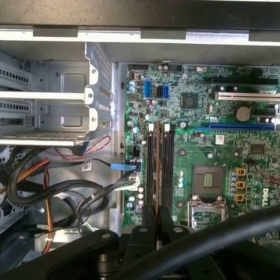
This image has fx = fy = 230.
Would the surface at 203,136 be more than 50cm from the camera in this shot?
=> no
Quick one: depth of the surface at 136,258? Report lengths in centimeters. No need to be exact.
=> 9cm
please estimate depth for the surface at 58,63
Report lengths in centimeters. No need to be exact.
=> 33cm
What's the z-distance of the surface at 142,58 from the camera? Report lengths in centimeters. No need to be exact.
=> 29cm
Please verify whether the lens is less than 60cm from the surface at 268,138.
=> yes
